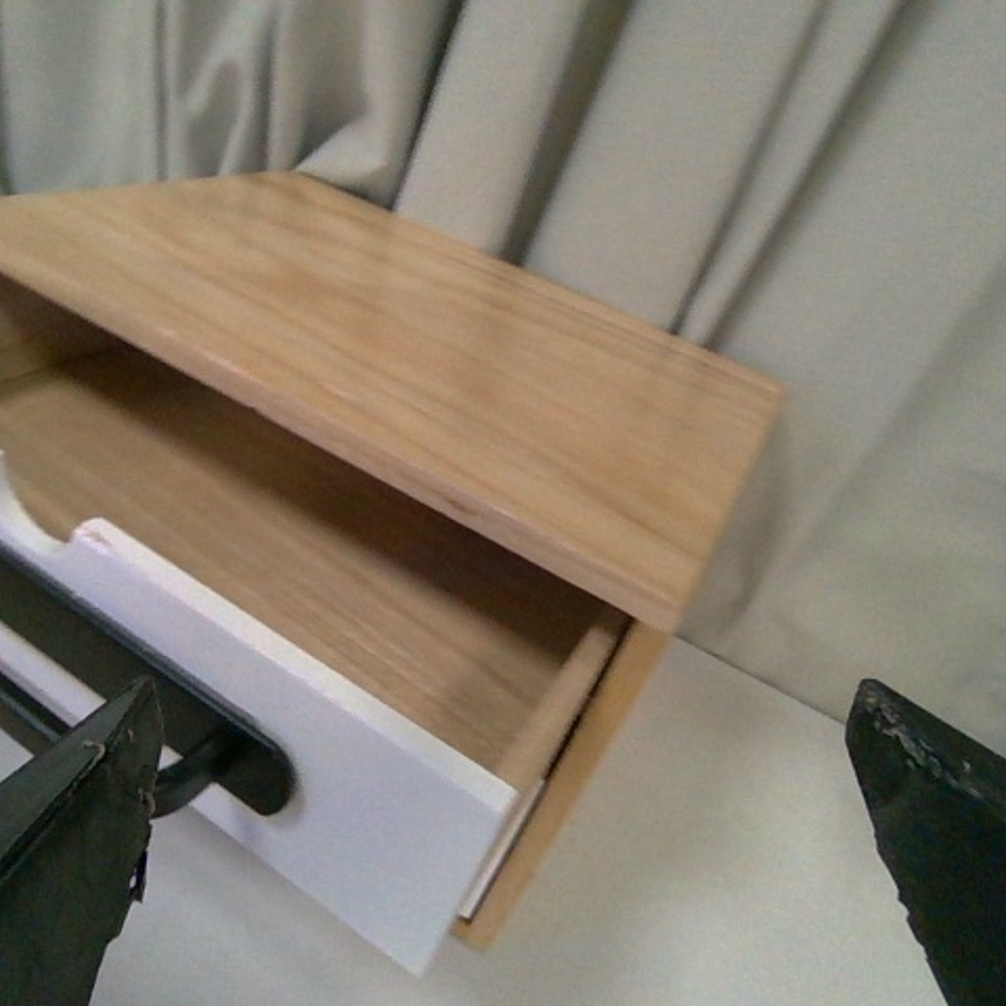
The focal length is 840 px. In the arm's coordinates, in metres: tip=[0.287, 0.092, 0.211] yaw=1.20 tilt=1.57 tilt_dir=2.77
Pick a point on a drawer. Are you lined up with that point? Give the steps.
Drawer: pixel (418, 665)
Going straight down, the gripper lands at: (361, 1002)
Gap right in the image ≈ 0.029 m
Gap up in the image ≈ 0.177 m
Image right, in the arm's axes = (cos(yaw), sin(yaw)) = (cos(1.20), sin(1.20)) = (0.362, 0.932)
Image up, in the arm's axes = (-sin(yaw), cos(yaw)) = (-0.932, 0.362)
Move = gap right × image right + gap up × image up = 0.029 × (0.362, 0.932) + 0.177 × (-0.932, 0.362) = (-0.154, 0.091) m
New position = tip + move = (0.287, 0.092) + (-0.154, 0.091) = (0.133, 0.183) m
Length of the move = √((-0.154)² + 0.091²) = 0.179 m
Lined up (within 0.02 m)? 0.179 ≥ 0.02, so no
